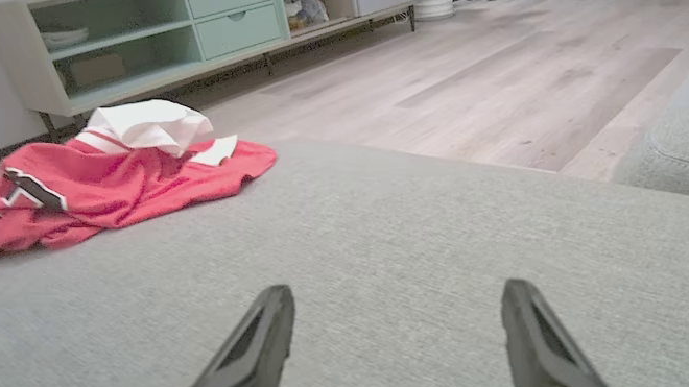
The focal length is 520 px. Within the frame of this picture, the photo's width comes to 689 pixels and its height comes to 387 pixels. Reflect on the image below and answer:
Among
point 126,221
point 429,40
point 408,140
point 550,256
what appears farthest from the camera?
point 429,40

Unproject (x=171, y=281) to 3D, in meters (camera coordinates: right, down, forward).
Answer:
(-0.097, 0.050, 0.298)

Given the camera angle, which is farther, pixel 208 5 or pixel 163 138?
pixel 208 5

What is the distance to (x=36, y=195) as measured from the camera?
1.275ft

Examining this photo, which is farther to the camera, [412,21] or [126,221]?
[412,21]

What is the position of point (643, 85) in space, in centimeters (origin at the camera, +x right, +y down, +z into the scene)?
(96.2, -35.2, 163.1)

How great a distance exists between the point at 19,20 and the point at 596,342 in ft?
6.50

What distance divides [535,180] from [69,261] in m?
0.32

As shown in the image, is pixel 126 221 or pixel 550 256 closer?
pixel 550 256

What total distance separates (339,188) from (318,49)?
272.2 cm

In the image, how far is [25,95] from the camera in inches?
78.82

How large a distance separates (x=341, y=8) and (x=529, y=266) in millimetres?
2710

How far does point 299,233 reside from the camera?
0.32m

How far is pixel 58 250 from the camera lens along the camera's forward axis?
38.2 cm

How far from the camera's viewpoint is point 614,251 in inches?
9.57

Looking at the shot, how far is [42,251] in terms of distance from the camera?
1.264ft

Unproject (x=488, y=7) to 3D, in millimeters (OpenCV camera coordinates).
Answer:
(948, -1214, 3490)

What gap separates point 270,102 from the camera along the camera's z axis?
2165 mm

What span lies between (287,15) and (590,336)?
102.86 inches

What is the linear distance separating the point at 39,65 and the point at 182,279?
1795mm

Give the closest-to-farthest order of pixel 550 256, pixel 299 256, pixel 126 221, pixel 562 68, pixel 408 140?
pixel 550 256 → pixel 299 256 → pixel 126 221 → pixel 408 140 → pixel 562 68

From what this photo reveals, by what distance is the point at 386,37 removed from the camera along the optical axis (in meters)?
3.04

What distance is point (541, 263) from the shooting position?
0.799 feet
